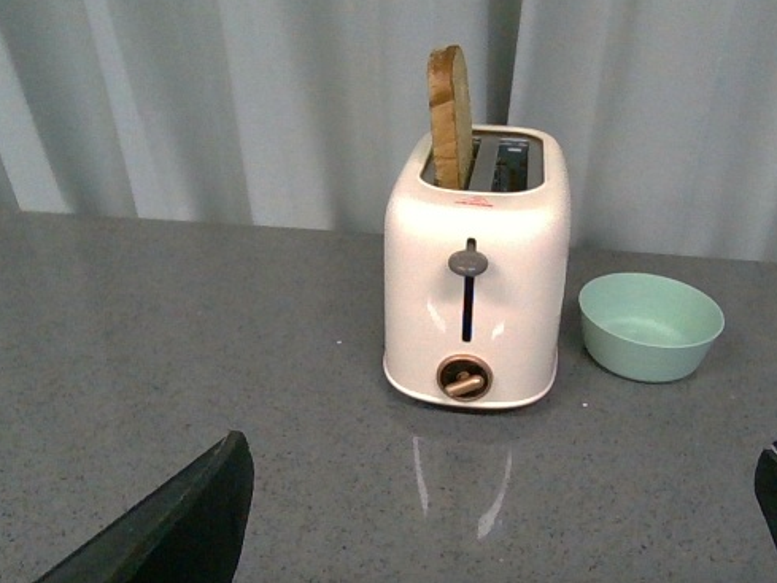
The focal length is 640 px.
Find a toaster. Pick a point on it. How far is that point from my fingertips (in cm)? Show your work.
Where the fingertips would meet: pixel (498, 458), depth ≈ 10.2 cm
Toaster: pixel (477, 253), depth ≈ 38.6 cm
Ahead = object depth - fingertip depth = 38.6 - 10.2 = 28.4 cm
Right of the fingertips ≈ 1.2 cm
Down from the fingertips ≈ -6.5 cm
Distance = √(ahead² + right² + down²) = √(28.4² + 1.2² + (-6.5)²) = 29.2 cm
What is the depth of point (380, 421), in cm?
46.9
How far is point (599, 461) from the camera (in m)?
0.44
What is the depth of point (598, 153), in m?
0.69
